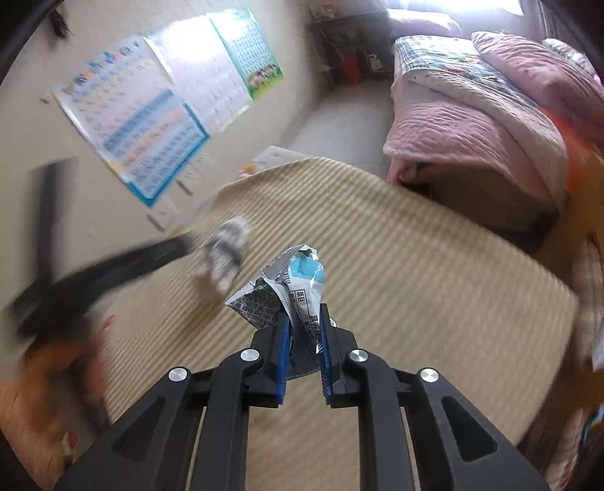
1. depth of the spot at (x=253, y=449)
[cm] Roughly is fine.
14 centimetres from the camera.
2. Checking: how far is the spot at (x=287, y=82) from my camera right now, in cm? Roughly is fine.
Roughly 121 centimetres from the viewpoint.
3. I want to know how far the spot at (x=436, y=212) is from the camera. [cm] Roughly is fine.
About 21 centimetres from the camera.
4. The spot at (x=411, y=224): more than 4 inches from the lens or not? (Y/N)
Y
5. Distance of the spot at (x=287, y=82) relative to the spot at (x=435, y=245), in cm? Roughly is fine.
Close to 152 centimetres.
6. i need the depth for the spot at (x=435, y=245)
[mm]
It's about 193 millimetres away.
